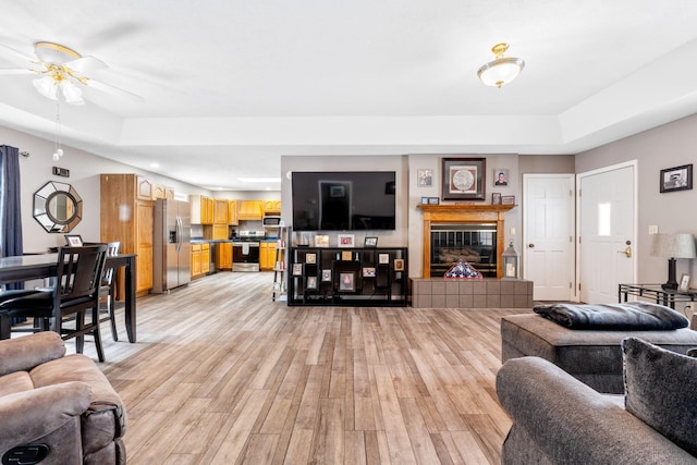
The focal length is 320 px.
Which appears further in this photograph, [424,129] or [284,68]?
[424,129]

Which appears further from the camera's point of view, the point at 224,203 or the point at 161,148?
the point at 224,203

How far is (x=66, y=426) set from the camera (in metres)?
1.01

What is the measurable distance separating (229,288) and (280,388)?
4517 millimetres

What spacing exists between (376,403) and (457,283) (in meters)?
2.98

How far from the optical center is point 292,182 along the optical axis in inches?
199

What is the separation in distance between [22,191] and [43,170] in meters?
0.41

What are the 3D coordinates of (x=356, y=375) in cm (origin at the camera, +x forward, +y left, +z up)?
(247, -6, -109)

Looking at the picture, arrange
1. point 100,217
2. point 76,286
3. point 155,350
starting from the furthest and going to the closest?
point 100,217
point 155,350
point 76,286

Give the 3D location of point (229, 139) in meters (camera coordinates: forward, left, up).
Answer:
(4.54, 1.67, 1.30)

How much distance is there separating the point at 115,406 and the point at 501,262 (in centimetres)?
500

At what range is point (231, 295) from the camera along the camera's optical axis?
5.60m

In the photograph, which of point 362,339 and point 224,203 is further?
point 224,203

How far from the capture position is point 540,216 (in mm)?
5105

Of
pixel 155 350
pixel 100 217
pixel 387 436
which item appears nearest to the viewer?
pixel 387 436

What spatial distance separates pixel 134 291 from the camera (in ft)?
10.6

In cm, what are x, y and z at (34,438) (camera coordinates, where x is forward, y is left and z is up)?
(94, 91, -60)

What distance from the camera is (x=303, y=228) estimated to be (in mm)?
5059

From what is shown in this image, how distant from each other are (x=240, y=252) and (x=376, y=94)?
6585 millimetres

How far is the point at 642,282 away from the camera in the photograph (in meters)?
3.92

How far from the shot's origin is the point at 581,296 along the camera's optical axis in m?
4.99

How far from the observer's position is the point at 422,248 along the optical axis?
16.5ft

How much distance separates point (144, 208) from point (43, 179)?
4.59 ft
